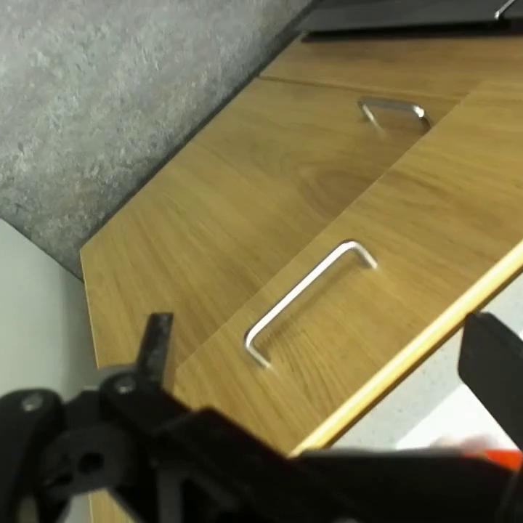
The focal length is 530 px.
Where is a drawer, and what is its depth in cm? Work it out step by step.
Location: (291, 153)
Opposite edges: (93, 338), (355, 91)
Span in pixels = sqrt((355 - 93)^2 + (338 - 91)^2) = 360 px
Actual span ≈ 44.6 cm
Depth = focal length * actual span / span in pixels = 530 * 44.6 / 360 = 65.7 cm
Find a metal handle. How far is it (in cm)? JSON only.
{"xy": [349, 245], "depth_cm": 35.7}
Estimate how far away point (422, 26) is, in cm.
60.6
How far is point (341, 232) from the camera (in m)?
0.416
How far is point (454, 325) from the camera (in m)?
0.305
